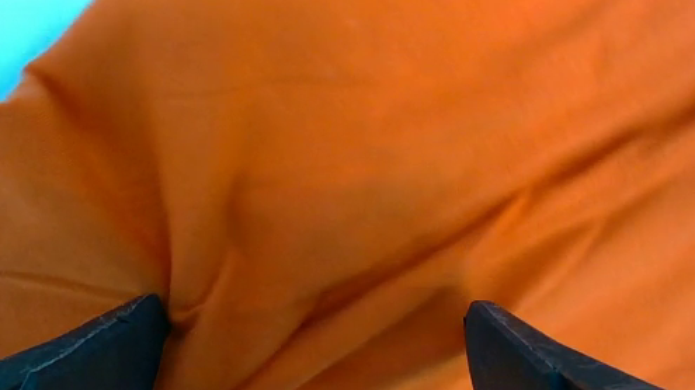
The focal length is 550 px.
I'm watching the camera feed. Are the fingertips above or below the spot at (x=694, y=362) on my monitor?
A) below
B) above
B)
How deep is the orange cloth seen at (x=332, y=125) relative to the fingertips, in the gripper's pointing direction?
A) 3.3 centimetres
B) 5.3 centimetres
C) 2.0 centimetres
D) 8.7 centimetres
A)
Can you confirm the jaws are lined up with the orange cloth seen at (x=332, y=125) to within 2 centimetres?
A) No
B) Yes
A)
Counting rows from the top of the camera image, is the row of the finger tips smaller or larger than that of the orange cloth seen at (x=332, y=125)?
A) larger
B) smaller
A)
